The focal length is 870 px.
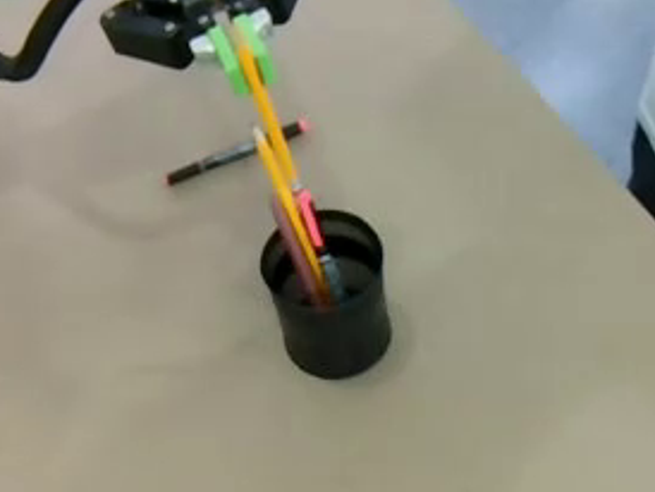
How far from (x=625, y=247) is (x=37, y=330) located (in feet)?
1.602

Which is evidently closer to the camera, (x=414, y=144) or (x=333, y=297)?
(x=333, y=297)

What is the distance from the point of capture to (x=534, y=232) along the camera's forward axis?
69.3 centimetres

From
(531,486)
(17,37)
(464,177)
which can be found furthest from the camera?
(17,37)

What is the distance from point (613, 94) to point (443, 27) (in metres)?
1.386

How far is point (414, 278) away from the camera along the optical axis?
681mm

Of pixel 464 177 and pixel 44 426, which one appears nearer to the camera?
pixel 44 426

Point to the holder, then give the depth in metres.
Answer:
(335, 314), 0.569 metres

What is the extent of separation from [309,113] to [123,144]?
178 mm

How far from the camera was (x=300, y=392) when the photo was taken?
631mm

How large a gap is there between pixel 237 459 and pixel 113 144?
0.350 metres

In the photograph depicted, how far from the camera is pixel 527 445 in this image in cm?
58.5

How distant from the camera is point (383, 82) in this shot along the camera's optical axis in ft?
2.675

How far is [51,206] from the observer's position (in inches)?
30.38

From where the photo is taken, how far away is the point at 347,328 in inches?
23.10

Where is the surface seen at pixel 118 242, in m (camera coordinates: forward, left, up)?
(0.737, 0.181, 0.005)

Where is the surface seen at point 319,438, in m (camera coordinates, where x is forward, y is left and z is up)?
(0.608, 0.007, -0.137)

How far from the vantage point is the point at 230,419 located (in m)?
0.625
